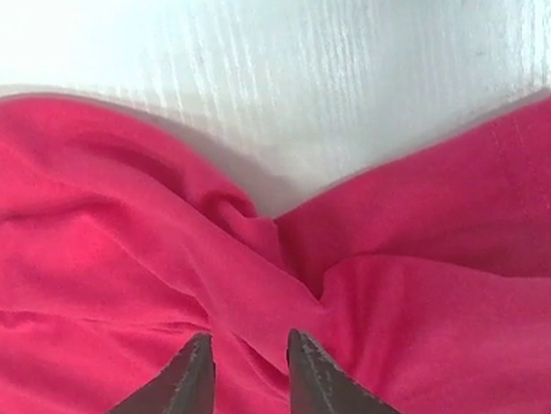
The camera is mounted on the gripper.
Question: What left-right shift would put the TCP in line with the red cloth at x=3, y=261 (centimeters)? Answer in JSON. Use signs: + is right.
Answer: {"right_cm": -11.5}

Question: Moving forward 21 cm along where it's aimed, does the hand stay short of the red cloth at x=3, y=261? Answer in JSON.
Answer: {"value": false}

